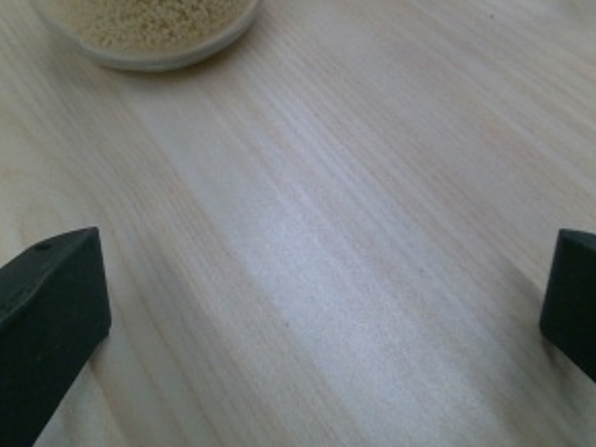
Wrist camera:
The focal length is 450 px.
- I want the one farther from the camera, the surface at (116, 388) or the grain jar at (151, 9). Answer in JSON.
- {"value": "grain jar at (151, 9)"}
- I want the one farther from the camera, the surface at (341, 334) or the surface at (36, 116). Answer in JSON.
- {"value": "surface at (36, 116)"}
- Does the surface at (157, 9) sit beyond the 36 centimetres mark from the camera? Answer in JSON.
- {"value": false}
